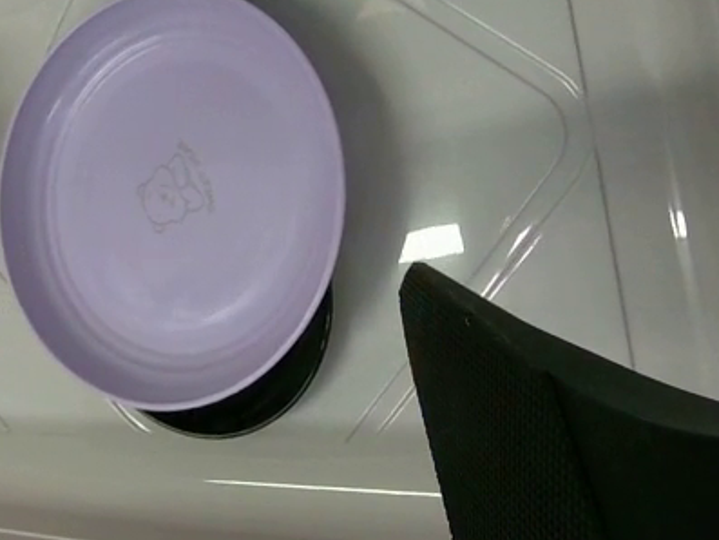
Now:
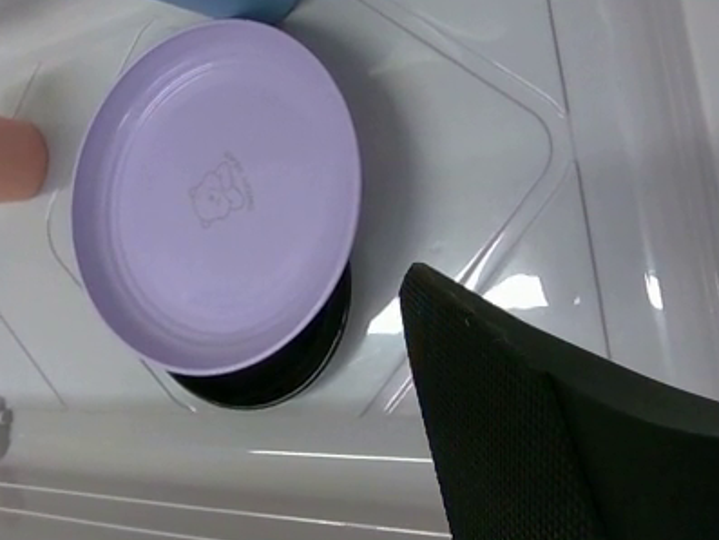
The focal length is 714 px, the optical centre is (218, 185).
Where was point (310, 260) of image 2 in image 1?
[285, 269]
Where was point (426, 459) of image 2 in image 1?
[428, 483]
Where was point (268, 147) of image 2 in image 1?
[230, 136]
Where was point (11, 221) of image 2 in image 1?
out of view
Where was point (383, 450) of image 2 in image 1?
[374, 478]
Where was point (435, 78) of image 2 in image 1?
[426, 51]
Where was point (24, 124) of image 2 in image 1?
out of view
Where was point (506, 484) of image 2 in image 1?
on the gripper
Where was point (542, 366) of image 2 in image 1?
on the gripper
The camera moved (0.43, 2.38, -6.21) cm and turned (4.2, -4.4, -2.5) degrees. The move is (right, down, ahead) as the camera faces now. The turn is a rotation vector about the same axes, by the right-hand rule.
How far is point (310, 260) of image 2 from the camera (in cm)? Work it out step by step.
Match in image 1: (285, 269)
Lens distortion: small
Corrected for the turn = (285, 269) rotated by (-4.2, 4.4, 2.5) degrees = (337, 328)
Shift in y = 328 - 260 = 68 px
Pixels from centre = 328 - 185 = 143 px
Depth = (focal length × move down - pixels from centre × move ahead) / shift = (714 × 2.38 - 143 × (-6.21)) / 68 = (1699.32 - (-888.03)) / 68 = 2587.35 / 68 = 38.0 cm
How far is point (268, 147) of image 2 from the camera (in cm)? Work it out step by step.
Match in image 1: (230, 136)
Lens distortion: small
Corrected for the turn = (230, 136) rotated by (-4.2, 4.4, 2.5) degrees = (286, 190)
Shift in y = 190 - 147 = 43 px
Pixels from centre = 190 - 185 = 5 px
Depth = (focal length × move down - pixels from centre × move ahead) / shift = (714 × 2.38 - 5 × (-6.21)) / 43 = (1699.32 - (-31.05)) / 43 = 1730.37 / 43 = 40.2 cm
